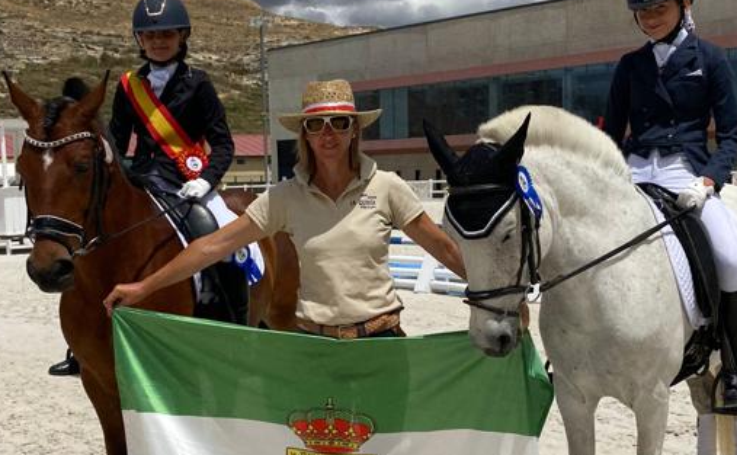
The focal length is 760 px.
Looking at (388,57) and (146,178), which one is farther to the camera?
(388,57)

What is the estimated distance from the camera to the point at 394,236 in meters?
16.1

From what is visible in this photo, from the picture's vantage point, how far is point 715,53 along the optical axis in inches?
155

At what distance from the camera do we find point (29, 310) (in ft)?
38.1

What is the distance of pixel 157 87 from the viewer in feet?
14.8

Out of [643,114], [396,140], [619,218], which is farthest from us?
[396,140]

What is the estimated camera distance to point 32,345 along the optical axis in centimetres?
931

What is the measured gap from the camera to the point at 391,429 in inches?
137

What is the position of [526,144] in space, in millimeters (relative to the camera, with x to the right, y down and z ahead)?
(709, -371, 3362)

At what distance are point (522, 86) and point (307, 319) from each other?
134 feet

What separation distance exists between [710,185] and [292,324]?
3001mm

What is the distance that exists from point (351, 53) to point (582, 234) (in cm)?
4922

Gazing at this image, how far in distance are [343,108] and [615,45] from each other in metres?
37.7

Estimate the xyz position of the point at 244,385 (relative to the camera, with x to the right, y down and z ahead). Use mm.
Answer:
(-585, 751, 3627)

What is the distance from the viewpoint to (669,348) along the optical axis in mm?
3469

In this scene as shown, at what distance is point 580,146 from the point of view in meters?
3.42

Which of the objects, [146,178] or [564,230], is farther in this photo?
[146,178]

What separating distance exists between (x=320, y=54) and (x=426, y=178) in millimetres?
13062

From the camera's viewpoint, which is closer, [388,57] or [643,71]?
[643,71]

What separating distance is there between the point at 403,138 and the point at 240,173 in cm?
1885

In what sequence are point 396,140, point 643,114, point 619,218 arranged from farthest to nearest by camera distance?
point 396,140 > point 643,114 > point 619,218

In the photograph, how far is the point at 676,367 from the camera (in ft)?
11.6

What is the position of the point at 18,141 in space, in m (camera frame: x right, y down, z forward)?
(-10.65, -2.61, 23.26)
